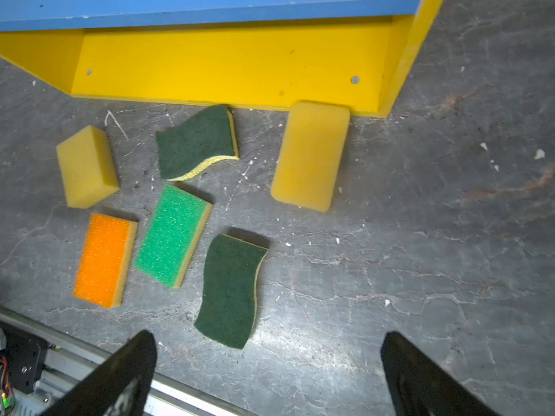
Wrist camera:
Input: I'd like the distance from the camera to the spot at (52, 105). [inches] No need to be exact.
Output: 16
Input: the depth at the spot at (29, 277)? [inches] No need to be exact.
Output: 15
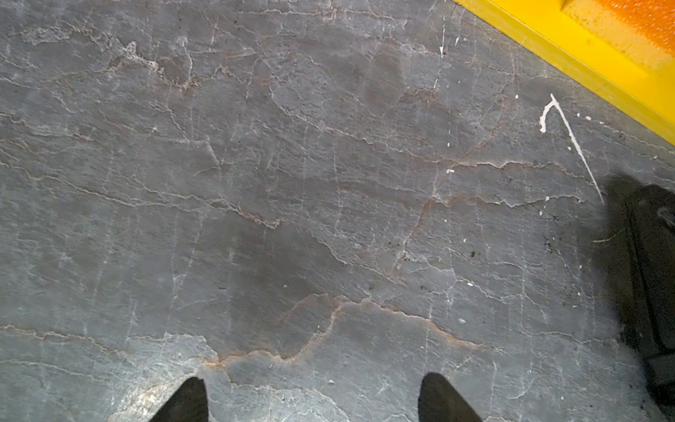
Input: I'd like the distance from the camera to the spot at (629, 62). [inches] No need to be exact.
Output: 9
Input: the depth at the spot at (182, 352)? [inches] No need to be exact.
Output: 6
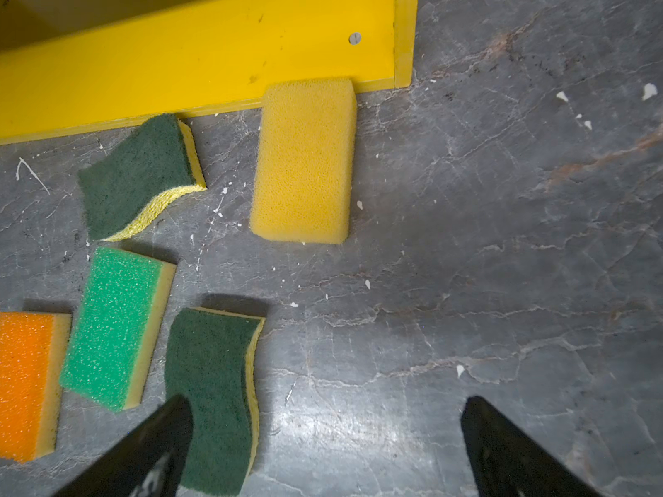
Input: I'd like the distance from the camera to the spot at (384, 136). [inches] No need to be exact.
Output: 9
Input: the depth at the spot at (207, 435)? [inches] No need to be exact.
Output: 8
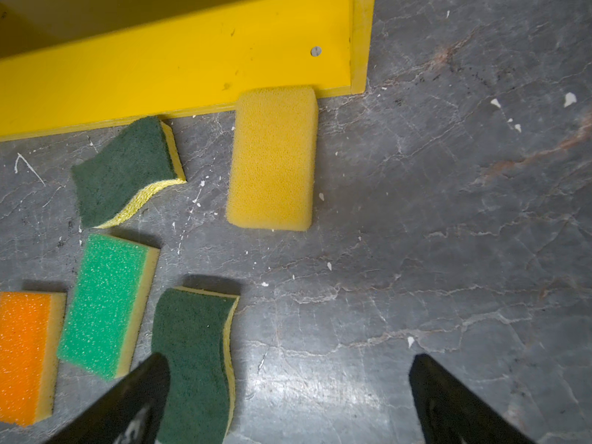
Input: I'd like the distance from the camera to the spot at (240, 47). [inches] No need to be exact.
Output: 10
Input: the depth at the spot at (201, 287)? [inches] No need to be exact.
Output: 9
